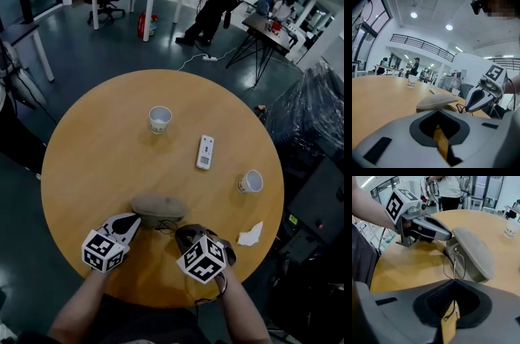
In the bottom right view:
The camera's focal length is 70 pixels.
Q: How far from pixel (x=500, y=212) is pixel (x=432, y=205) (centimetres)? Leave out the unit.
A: 419.3
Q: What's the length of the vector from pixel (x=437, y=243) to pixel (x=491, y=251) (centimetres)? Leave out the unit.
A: 20.3
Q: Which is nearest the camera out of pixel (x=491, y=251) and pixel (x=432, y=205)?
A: pixel (x=491, y=251)
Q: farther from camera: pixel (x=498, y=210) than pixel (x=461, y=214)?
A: yes
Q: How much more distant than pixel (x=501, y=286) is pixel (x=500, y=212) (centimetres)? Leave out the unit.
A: 187.0
